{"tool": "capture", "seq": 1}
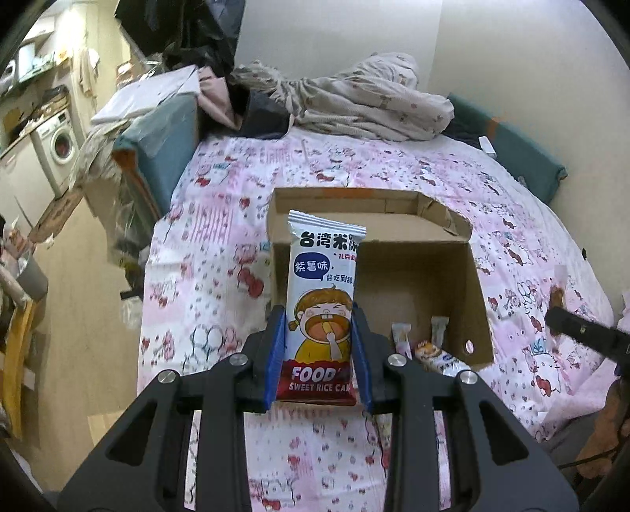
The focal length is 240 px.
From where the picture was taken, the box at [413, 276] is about 15 in away.
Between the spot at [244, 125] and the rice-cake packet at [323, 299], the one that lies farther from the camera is the spot at [244, 125].
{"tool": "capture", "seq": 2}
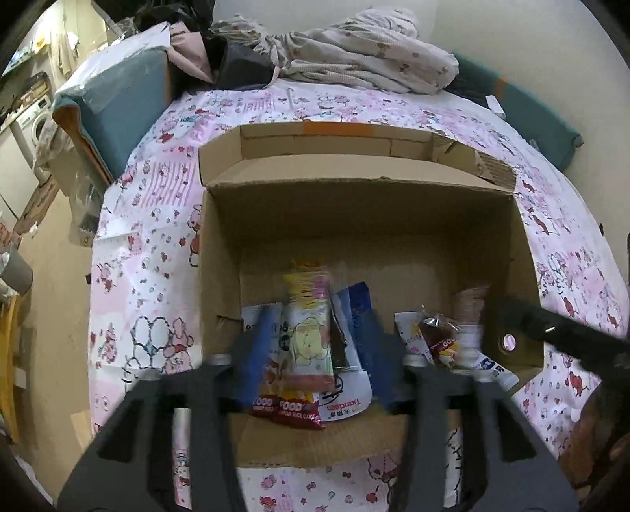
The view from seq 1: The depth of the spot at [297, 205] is 17 in.
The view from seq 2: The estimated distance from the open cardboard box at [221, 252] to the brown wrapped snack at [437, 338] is 9 in.
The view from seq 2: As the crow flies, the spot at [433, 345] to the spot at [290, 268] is 7 in.
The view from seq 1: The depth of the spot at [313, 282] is 5 in.
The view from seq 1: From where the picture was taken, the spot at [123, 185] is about 20 in away.
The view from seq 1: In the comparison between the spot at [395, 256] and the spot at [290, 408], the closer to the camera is the spot at [290, 408].
